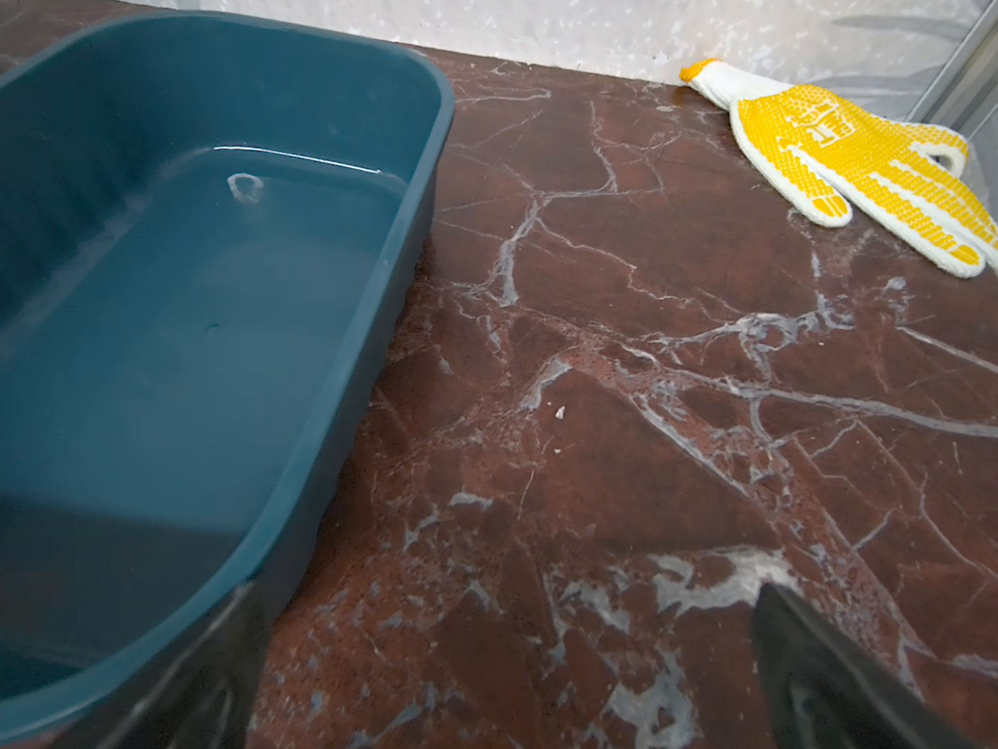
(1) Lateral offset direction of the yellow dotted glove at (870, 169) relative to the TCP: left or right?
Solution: Right
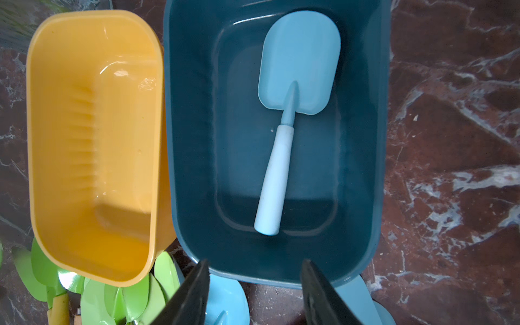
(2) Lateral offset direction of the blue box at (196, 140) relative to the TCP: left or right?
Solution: Left
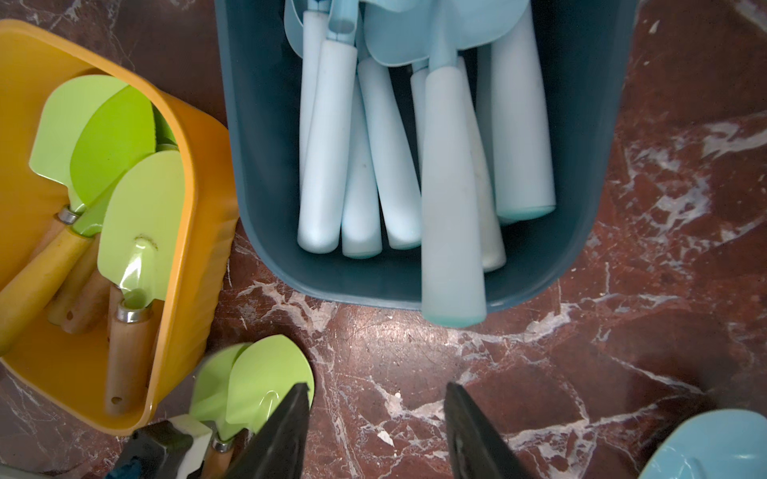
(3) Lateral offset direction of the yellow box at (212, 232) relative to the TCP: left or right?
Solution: Left
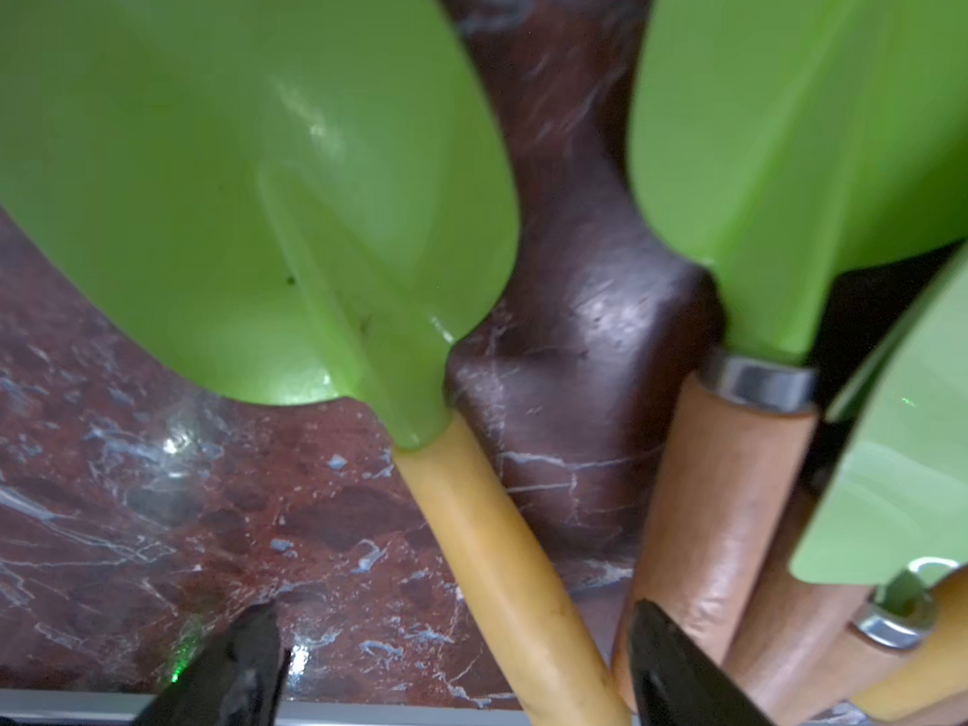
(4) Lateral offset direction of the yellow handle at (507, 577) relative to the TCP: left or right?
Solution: Right
